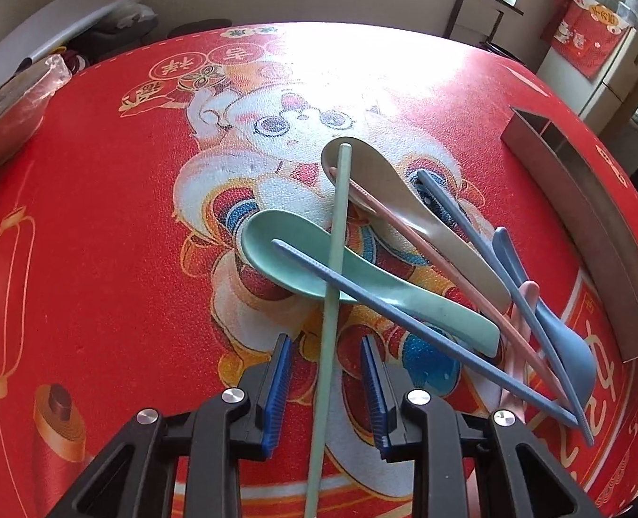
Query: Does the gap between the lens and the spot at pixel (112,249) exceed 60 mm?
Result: Yes.
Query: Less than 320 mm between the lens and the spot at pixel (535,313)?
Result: Yes.
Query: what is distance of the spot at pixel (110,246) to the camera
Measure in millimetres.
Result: Looks like 142 mm.
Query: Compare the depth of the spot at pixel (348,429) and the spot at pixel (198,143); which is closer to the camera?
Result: The nearer one is the spot at pixel (348,429).
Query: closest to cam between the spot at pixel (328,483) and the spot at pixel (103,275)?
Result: Going with the spot at pixel (328,483).
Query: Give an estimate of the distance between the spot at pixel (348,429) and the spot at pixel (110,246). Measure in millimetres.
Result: About 164 mm apart.
